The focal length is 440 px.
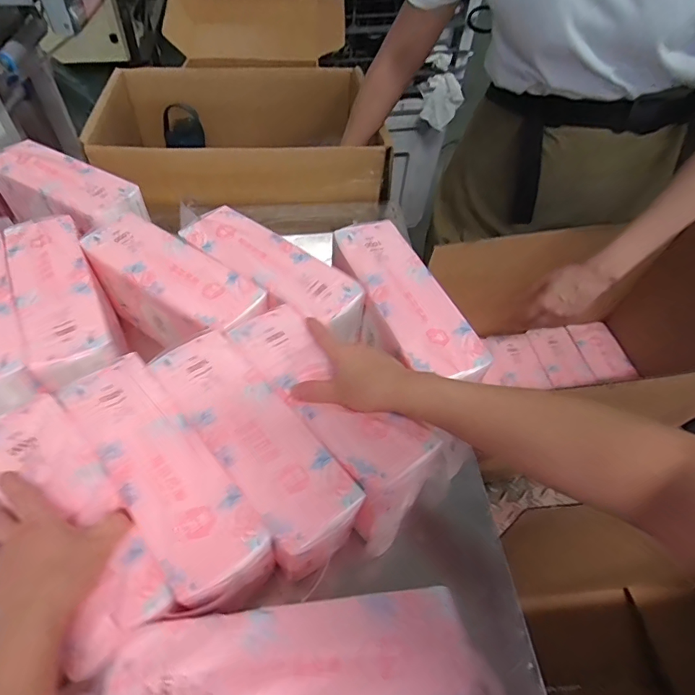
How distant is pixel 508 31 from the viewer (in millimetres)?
602

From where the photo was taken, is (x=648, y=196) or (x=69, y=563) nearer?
(x=69, y=563)

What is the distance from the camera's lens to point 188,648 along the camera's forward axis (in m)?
0.302

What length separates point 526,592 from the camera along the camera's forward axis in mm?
744

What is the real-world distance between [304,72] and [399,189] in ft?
3.162

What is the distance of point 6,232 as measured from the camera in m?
0.557

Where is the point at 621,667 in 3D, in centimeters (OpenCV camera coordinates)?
(42.8, 50.6, 69.2)

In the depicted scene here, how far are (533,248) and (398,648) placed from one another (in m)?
0.624

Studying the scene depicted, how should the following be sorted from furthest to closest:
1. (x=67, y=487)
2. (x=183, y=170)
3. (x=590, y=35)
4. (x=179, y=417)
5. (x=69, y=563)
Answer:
(x=183, y=170) > (x=590, y=35) > (x=179, y=417) > (x=67, y=487) > (x=69, y=563)

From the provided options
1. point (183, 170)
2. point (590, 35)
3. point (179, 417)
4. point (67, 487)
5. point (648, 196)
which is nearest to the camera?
point (67, 487)

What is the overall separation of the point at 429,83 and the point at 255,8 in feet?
1.994

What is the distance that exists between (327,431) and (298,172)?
56.2 centimetres

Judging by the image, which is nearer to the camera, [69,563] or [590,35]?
[69,563]

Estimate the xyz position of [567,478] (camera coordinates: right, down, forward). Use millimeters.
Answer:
(163, 99, 335)

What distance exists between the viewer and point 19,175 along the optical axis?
2.072 feet

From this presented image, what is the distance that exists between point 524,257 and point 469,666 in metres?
0.618

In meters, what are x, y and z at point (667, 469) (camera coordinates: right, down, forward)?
(0.203, 0.079, 0.292)

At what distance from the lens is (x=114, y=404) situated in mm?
419

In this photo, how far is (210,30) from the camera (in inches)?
48.89

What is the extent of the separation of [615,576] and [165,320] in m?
0.856

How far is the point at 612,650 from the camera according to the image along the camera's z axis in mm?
708

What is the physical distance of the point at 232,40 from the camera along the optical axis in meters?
1.286
